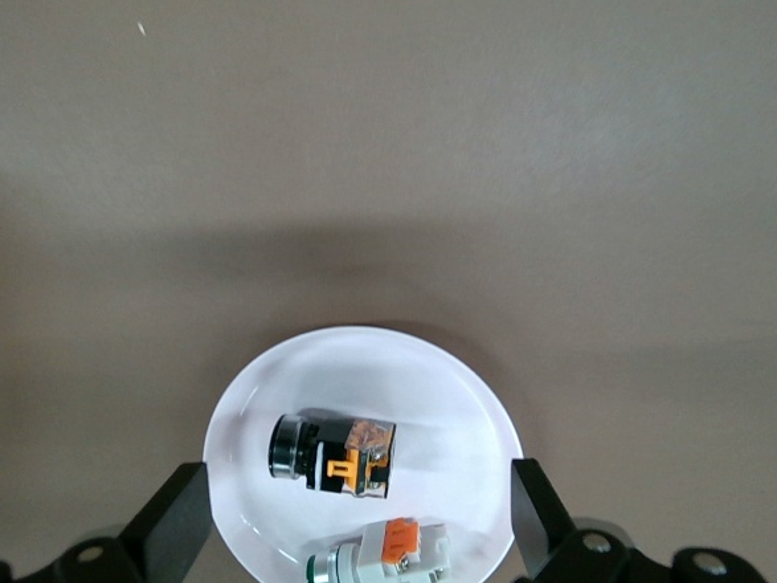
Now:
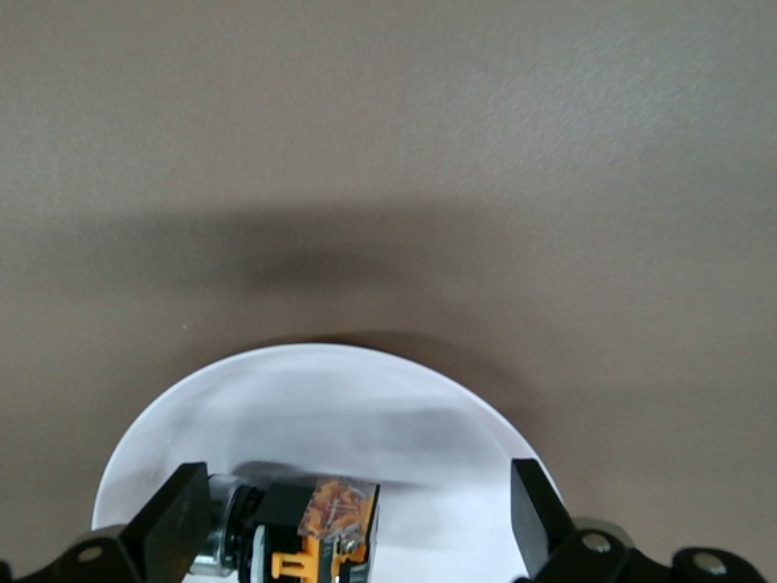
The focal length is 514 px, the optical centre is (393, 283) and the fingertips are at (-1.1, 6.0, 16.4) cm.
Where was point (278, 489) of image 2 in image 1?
[329, 424]
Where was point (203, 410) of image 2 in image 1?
[278, 372]
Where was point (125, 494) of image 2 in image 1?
[224, 427]
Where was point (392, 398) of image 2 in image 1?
[406, 365]
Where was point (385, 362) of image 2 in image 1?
[403, 341]
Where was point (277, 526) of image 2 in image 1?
[331, 443]
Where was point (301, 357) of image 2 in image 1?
[345, 336]
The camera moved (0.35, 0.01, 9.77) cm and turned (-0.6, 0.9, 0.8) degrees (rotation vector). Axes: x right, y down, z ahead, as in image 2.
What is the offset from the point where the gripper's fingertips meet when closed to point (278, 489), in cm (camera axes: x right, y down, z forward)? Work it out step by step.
Same point in image 1: (329, 424)
Lens distortion: small
Without the rotation = (329, 424) rotated by (0.6, -0.9, -0.8) degrees = (323, 419)
Shift in y = 419 - 489 = -70 px
Pixels from centre = 419 - 283 = 136 px
Depth = (focal length · move down - pixels from centre · move ahead) / shift = (514 · 0.01 - 136 · 9.77) / (-70) = (5.14 - 1328.72) / (-70) = -1323.58 / (-70) = 18.9 cm
Right of the camera = (x - centre x) · depth / focal length = (278 - 393) · 18.9 / 514 = -4.2 cm
Down from the camera = (y - centre y) · depth / focal length = (489 - 283) · 18.9 / 514 = 7.6 cm
Offset = (right, down, depth) - fingertips = (-4.2, 7.6, 18.9) - (-1.1, 6.0, 16.4) = (-3.1, 1.6, 2.5) cm
Would closing now pinch that exact spot? no
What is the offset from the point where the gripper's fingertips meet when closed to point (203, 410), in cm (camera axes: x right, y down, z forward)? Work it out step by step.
Same point in image 1: (278, 372)
Lens distortion: small
Without the rotation = (278, 372) rotated by (0.6, -0.9, -0.8) degrees = (271, 368)
Shift in x = 271 - 203 = 68 px
Pixels from centre = 271 - 393 = -122 px
Depth = (focal length · move right - pixels from centre · move ahead) / shift = (514 · 0.35 - (-122) · 9.77) / 68 = (179.9 - (-1191.94)) / 68 = 1371.84 / 68 = 20.2 cm
Right of the camera = (x - centre x) · depth / focal length = (203 - 393) · 20.2 / 514 = -7.5 cm
Down from the camera = (y - centre y) · depth / focal length = (410 - 283) · 20.2 / 514 = 5.0 cm
Offset = (right, down, depth) - fingertips = (-7.5, 5.0, 20.2) - (-1.1, 6.0, 16.4) = (-6.4, -1.0, 3.8) cm
Would closing now pinch that exact spot? no
